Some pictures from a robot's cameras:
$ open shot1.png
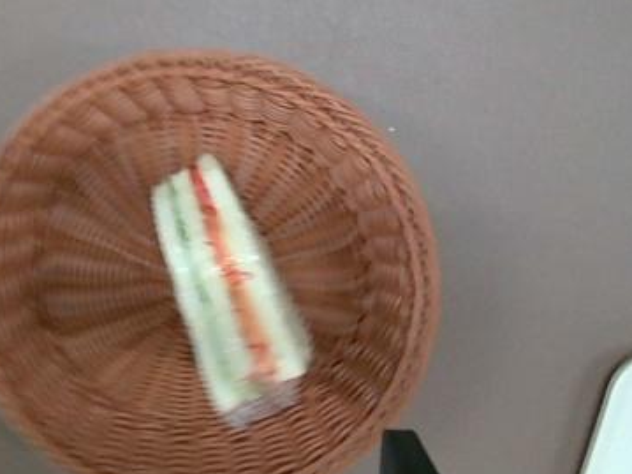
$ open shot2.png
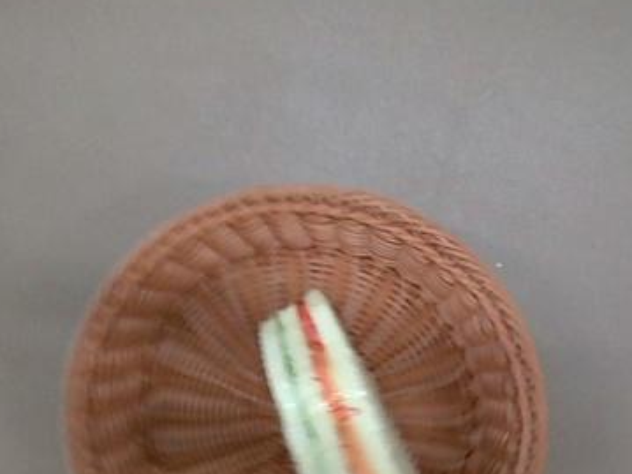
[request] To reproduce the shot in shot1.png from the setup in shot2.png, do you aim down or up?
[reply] Down
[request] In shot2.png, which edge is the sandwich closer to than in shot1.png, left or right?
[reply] Right
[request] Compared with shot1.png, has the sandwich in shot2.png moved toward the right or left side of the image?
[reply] Right
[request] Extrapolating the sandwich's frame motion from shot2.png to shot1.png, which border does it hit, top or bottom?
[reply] Top
